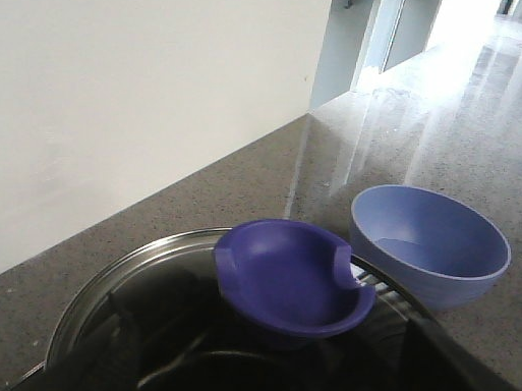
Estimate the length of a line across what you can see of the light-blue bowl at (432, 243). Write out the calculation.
Real span ≈ 15.5 cm
Opposite edges: (361, 192), (490, 286)
Span in pixels = √((490 - 361)² + (286 - 192)²) = 160 px
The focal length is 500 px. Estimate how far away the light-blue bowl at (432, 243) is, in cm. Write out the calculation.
Distance from the camera = focal length × real span / span in pixels = 500 × 15.5 / 160 = 48.4 cm
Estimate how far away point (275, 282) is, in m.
0.188
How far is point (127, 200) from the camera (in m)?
0.512
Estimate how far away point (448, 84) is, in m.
1.123
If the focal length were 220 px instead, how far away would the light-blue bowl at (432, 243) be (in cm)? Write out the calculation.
Distance from the camera = focal length × real span / span in pixels = 220 × 15.5 / 160 = 21.3 cm
